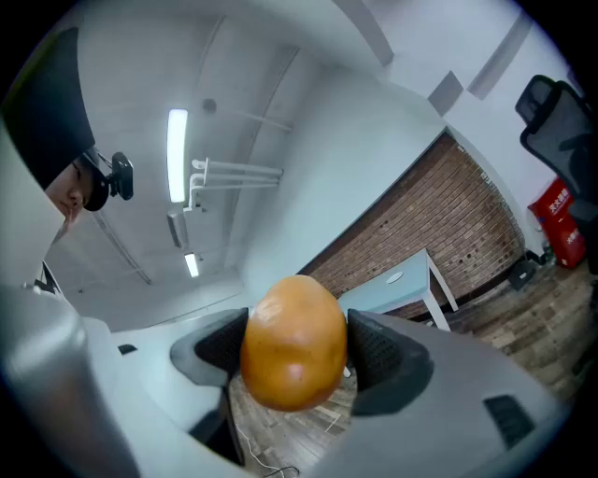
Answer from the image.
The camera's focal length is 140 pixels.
Question: Does the food at (x=291, y=341) or pixel (x=241, y=160) sit farther from the camera?
Answer: pixel (x=241, y=160)

Question: What is the distance between the camera and pixel (x=225, y=231) in m?
Answer: 3.14

Question: In this picture, how far from the camera is pixel (x=335, y=217) in m?
Answer: 1.61

